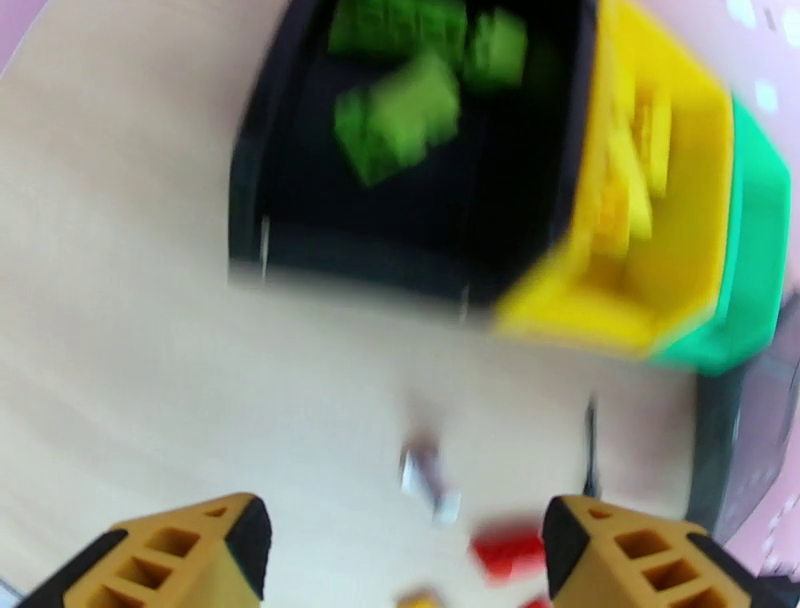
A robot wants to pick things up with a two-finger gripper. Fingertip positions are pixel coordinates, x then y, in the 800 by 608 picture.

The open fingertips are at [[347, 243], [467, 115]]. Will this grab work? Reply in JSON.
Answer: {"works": false, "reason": "blocked"}

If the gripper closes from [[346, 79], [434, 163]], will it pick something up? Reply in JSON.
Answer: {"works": true}

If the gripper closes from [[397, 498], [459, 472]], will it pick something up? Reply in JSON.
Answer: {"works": true}

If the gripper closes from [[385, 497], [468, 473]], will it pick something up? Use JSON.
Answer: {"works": true}

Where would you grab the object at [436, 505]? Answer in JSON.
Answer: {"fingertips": [[415, 503], [431, 451]]}

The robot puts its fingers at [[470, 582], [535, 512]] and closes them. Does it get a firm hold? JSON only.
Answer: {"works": true}

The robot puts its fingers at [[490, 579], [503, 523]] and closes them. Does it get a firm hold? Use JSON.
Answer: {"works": true}

